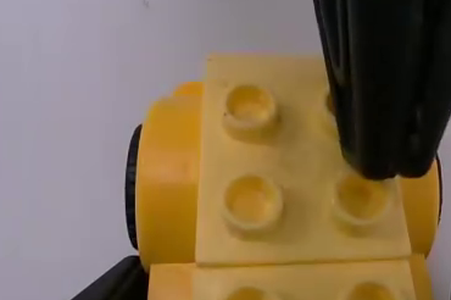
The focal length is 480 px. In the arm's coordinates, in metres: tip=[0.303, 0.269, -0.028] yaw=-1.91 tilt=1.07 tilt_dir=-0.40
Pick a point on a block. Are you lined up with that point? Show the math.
Block: pixel (283, 199)
Spot straight below the gripper: (300, 282)
Offset right in the image ~ -0.006 m
Offset up in the image ~ 0.002 m
Image right, in the arm's axes = (cos(yaw), sin(yaw)) = (cos(-1.91), sin(-1.91)) = (-0.333, -0.943)
Image up, in the arm's axes = (-sin(yaw), cos(yaw)) = (0.943, -0.333)
Move = offset right * image right + offset up * image up = -0.006 * (-0.333, -0.943) + 0.002 * (0.943, -0.333) = (0.004, 0.005) m
New position = tip + move = (0.303, 0.269) + (0.004, 0.005) = (0.307, 0.274) m
Distance to move = sqrt(0.004**2 + 0.005**2) = 0.006 m
Lined up (within 0.02 m)? 0.006 < 0.02, so yes
